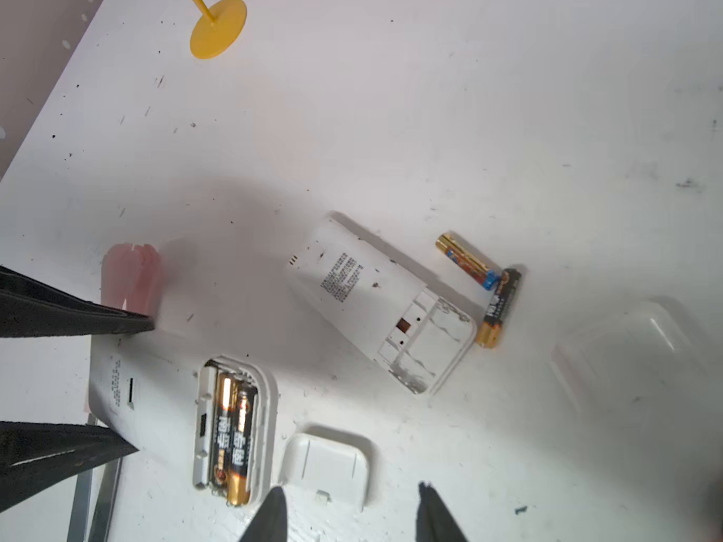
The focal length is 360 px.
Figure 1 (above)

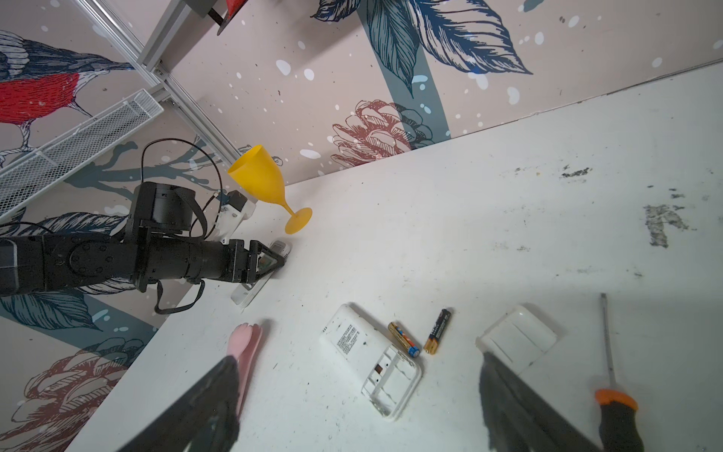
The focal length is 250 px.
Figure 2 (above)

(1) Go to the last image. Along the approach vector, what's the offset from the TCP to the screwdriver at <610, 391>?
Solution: 3.7 centimeters
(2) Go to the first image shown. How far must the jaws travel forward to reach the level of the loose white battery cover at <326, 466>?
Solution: 8.8 centimeters
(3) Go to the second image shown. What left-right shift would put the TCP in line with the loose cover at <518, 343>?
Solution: right by 13.7 centimeters
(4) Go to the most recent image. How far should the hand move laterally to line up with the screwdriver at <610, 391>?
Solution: right by 16.4 centimeters
